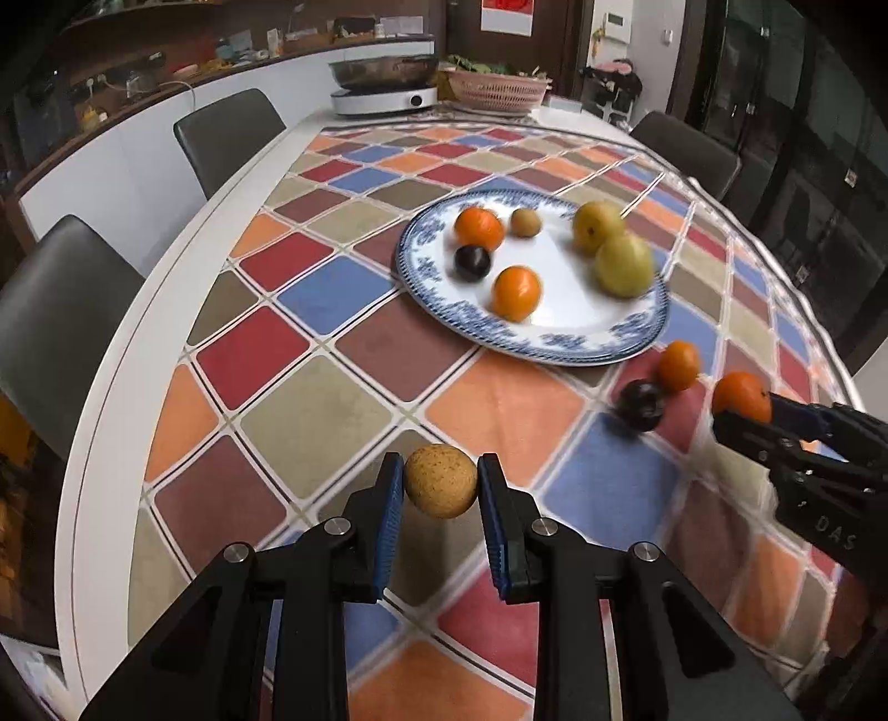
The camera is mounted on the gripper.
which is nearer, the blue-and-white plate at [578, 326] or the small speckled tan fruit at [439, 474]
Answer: the small speckled tan fruit
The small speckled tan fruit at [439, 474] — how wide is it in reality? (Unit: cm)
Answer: 2.4 cm
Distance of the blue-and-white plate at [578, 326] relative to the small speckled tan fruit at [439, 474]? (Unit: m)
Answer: 0.154 m
